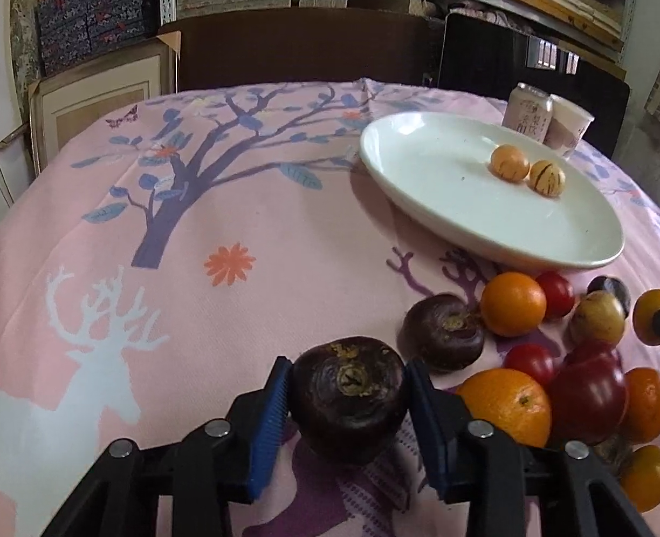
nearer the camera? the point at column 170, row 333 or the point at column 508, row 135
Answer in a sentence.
The point at column 170, row 333 sits closer.
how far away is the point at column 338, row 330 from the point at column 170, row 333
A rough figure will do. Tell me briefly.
About 9 cm, straight-line.
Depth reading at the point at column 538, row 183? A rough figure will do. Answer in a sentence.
It's roughly 28 cm from the lens.
